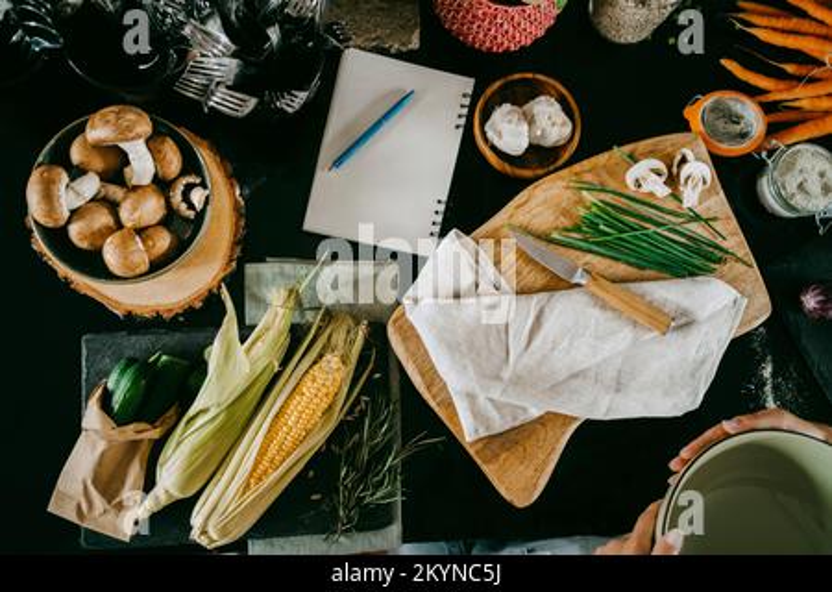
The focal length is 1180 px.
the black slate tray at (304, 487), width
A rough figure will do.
1 foot.
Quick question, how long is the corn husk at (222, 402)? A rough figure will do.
1 foot.
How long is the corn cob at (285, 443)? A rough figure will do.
1 foot.
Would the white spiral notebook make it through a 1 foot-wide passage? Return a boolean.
True
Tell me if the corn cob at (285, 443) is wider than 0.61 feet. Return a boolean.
False
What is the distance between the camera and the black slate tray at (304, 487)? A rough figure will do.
5 feet.
